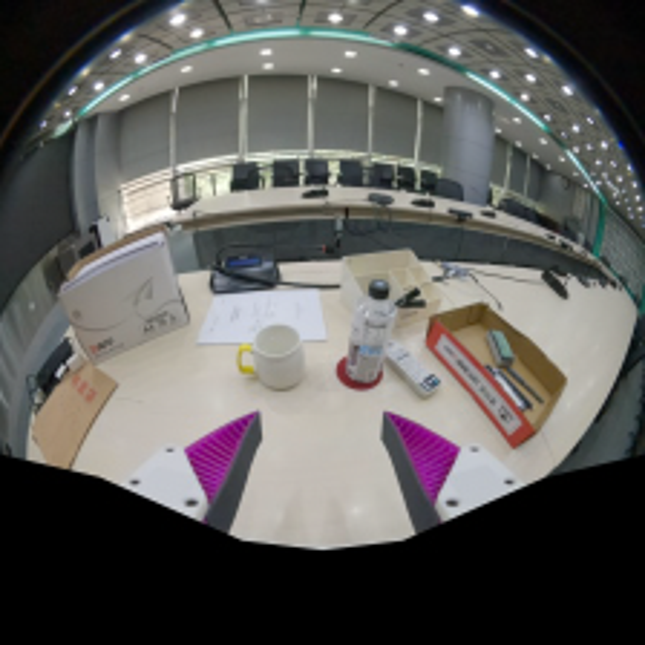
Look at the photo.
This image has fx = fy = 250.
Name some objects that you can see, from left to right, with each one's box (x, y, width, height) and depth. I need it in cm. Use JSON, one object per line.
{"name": "office chair", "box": [170, 173, 29, 40], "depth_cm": 364.9}
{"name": "white paper sheet", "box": [199, 288, 129, 58], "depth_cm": 59.0}
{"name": "office chair", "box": [230, 161, 35, 32], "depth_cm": 358.6}
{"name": "white mug", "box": [236, 325, 69, 64], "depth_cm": 46.2}
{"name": "office chair", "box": [305, 158, 23, 26], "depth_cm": 411.1}
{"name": "office chair", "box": [337, 158, 26, 29], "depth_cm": 413.7}
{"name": "white box", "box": [340, 251, 101, 74], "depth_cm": 62.1}
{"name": "clear plastic bottle", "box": [346, 279, 51, 104], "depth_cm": 35.7}
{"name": "office chair", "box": [369, 164, 25, 26], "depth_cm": 426.8}
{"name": "white remote control", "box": [386, 343, 55, 54], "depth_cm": 44.0}
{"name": "office chair", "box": [397, 167, 21, 23], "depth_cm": 469.7}
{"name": "office chair", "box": [420, 170, 18, 23], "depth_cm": 477.3}
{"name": "red cardboard box", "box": [426, 305, 141, 144], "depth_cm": 45.1}
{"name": "office chair", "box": [435, 179, 29, 23], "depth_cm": 290.9}

